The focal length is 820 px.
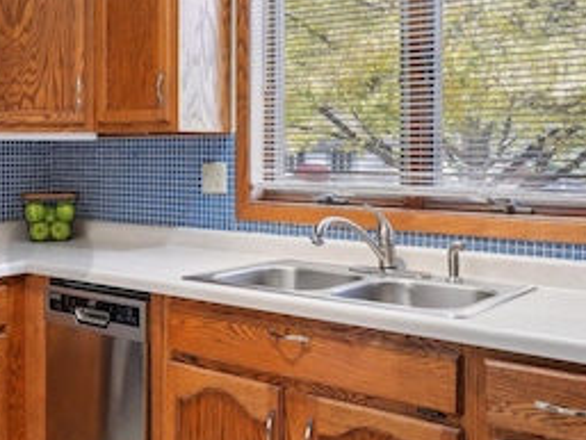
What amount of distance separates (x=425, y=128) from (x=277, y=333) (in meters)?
0.86

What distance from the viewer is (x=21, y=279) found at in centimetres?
261

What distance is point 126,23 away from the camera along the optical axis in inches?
107

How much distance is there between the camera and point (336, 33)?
2.72 metres

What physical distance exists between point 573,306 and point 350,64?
1.08 m

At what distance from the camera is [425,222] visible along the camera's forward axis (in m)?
2.48

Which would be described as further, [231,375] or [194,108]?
[194,108]

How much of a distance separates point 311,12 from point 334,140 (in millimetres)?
441

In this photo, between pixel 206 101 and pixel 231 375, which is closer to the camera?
pixel 231 375

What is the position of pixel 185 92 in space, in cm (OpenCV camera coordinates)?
(-36, -42, 266)

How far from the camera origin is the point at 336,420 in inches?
78.9

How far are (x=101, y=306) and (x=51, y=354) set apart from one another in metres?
0.29

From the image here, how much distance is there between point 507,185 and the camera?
2432 millimetres

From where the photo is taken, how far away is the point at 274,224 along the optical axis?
281cm

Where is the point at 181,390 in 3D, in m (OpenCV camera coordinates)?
(-0.32, 0.47, 2.28)

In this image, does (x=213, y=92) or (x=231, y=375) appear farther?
(x=213, y=92)

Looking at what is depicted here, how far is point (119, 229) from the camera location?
10.4ft

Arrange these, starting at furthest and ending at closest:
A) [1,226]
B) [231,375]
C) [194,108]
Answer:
1. [1,226]
2. [194,108]
3. [231,375]

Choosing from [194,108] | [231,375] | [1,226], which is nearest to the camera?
[231,375]

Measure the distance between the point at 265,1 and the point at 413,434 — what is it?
1606 millimetres

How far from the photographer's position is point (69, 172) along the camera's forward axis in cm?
335

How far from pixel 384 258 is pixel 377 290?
0.31 feet

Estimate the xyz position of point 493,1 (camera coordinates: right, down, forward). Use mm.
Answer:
(568, -632, 2413)
